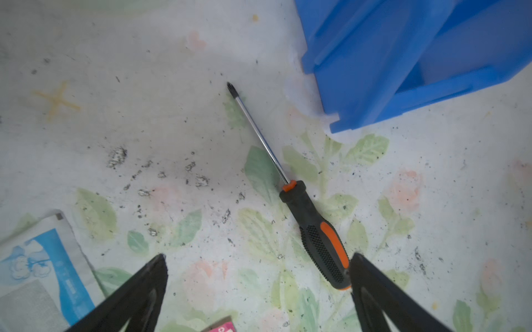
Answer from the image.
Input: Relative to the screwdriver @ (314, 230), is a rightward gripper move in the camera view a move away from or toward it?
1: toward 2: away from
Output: 1
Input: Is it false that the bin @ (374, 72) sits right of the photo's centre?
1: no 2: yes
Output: 1
